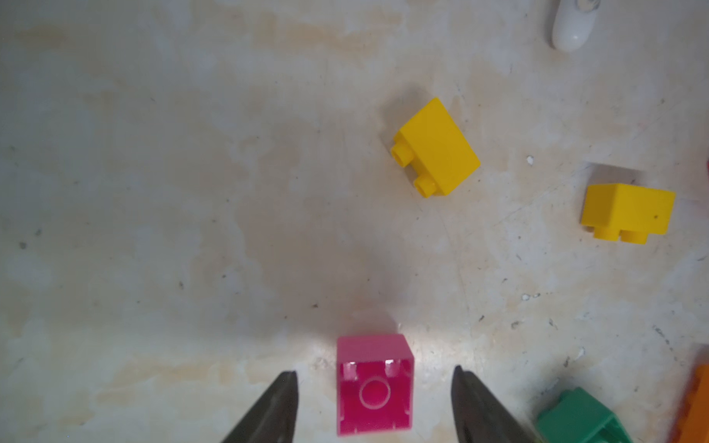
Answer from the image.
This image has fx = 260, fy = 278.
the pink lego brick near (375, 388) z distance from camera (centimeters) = 10.2
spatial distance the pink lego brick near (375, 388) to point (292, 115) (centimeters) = 11.0
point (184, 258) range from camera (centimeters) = 11.3
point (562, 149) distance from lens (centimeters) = 12.0
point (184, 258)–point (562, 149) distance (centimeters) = 17.7
